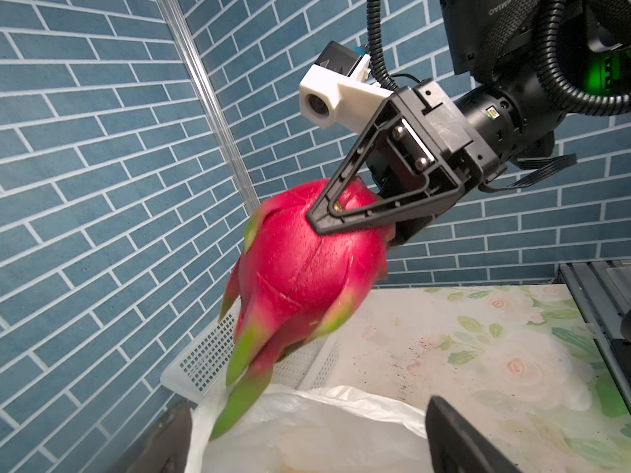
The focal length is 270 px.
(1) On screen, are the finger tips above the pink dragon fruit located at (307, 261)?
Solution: No.
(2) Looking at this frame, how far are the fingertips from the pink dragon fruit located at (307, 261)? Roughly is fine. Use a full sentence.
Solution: The straight-line distance between the gripper tips and the pink dragon fruit located at (307, 261) is 0.06 meters.
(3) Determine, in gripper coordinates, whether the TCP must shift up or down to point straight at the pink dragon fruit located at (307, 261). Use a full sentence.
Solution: To aim directly at the pink dragon fruit located at (307, 261), the end effector must shift, in its own frame, up.
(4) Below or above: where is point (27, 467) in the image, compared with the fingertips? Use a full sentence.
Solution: Point (27, 467) appears below the fingertips in the image.
